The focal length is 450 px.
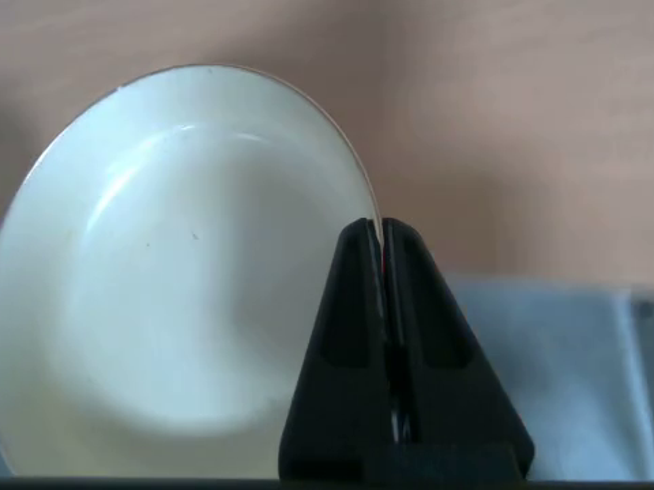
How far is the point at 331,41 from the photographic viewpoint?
9.18 inches

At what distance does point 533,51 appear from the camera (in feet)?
0.634

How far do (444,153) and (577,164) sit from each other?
0.054m

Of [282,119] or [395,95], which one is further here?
[395,95]

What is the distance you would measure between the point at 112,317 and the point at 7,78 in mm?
259

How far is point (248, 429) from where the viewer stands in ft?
0.523

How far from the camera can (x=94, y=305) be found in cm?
18.2

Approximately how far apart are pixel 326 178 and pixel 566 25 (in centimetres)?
13.1

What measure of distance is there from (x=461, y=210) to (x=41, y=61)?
0.311m

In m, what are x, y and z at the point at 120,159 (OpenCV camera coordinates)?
(-0.083, -0.034, 0.184)

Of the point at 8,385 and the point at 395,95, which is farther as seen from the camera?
the point at 395,95

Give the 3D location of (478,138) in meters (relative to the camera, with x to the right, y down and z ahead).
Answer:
(0.067, -0.047, 0.195)

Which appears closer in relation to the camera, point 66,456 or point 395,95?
point 66,456

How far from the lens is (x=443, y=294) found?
96 mm

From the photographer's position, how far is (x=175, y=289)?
177 millimetres

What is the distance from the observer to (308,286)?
161 mm

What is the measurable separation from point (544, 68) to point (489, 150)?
0.139 feet

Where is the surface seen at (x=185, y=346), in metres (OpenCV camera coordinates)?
(-0.053, 0.038, 0.172)

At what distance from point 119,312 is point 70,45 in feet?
0.757

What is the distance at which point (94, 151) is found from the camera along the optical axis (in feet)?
0.591

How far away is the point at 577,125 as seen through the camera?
181 millimetres
